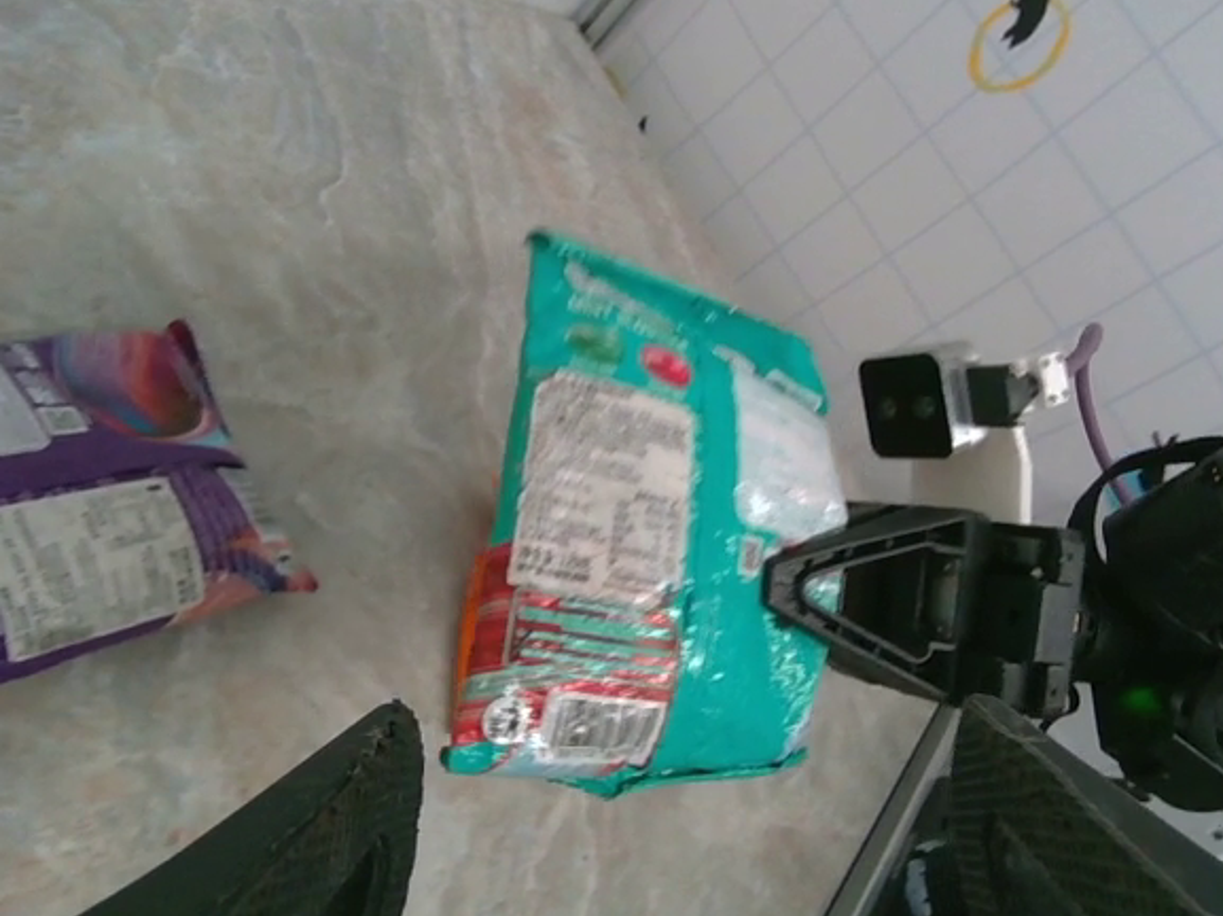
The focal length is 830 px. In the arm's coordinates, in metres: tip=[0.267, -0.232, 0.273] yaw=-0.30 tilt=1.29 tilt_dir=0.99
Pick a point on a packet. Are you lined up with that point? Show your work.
Packet: pixel (636, 560)
Going straight down, the gripper lands: below the image
Error right in the image ≈ 0.058 m
Error up in the image ≈ 0.087 m
Image right, in the arm's axes = (cos(yaw), sin(yaw)) = (cos(-0.30), sin(-0.30)) = (0.955, -0.296)
Image up, in the arm's axes = (-sin(yaw), cos(yaw)) = (0.296, 0.955)
Move = error right × image right + error up × image up = 0.058 × (0.955, -0.296) + 0.087 × (0.296, 0.955) = (0.081, 0.066) m
New position = tip + move = (0.267, -0.232) + (0.081, 0.066) = (0.348, -0.166) m
Distance to move = √(0.081² + 0.066²) = 0.104 m
Lined up (within 0.02 m)? 0.104 ≥ 0.02, so no
